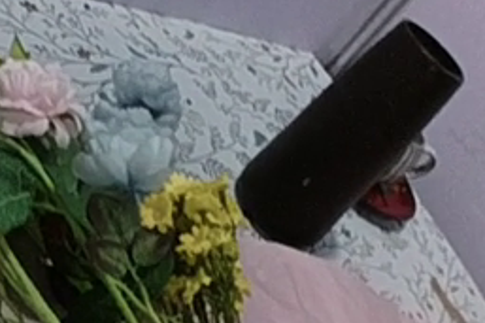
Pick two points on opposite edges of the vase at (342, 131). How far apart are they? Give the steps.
Physical size ~ 8.2 cm
Edges: (313, 101), (383, 173)
Size in pixels = sqrt((383 - 313)**2 + (173 - 101)**2) = 100 px
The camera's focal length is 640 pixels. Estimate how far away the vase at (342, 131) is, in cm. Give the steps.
Depth = focal length * physical size / size in pixels = 640 * 8.2 / 100 = 52.5 cm
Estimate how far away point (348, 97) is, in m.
0.48
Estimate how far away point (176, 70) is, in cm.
66.4
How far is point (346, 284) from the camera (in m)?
0.57
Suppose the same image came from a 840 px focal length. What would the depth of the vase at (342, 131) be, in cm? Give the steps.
Depth = focal length * physical size / size in pixels = 840 * 8.2 / 100 = 68.9 cm
